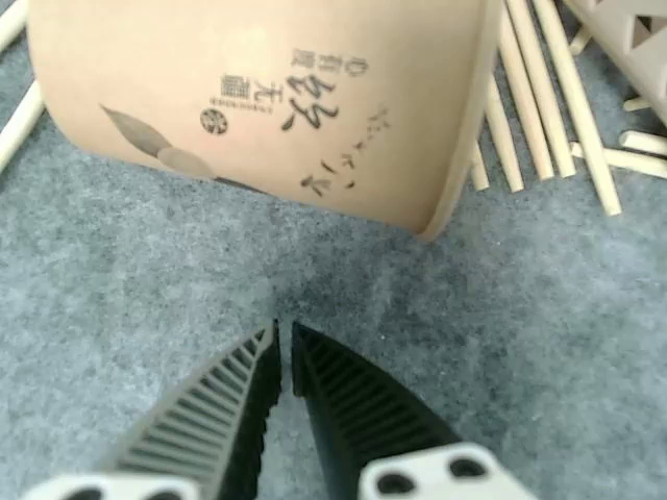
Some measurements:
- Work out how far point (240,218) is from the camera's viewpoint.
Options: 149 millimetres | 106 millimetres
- 149 millimetres
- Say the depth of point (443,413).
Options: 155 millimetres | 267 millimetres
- 155 millimetres
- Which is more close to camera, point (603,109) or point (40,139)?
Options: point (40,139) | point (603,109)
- point (40,139)
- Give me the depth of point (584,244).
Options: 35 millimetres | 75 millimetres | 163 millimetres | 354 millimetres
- 163 millimetres
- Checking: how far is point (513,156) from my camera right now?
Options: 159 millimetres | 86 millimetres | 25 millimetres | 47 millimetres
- 159 millimetres
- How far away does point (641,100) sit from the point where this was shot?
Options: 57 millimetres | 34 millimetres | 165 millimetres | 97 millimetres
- 165 millimetres
